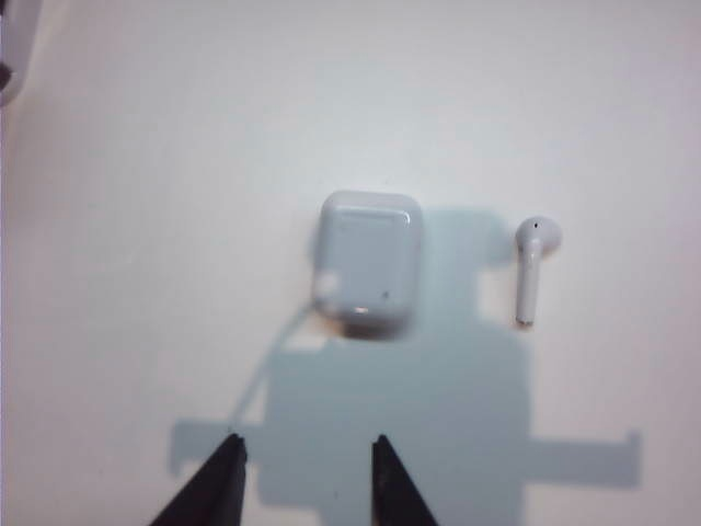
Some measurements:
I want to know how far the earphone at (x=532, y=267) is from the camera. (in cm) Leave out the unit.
21

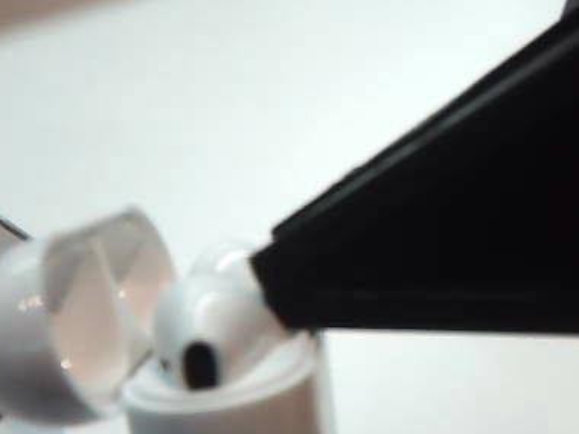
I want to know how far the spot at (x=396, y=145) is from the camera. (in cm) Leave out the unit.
8

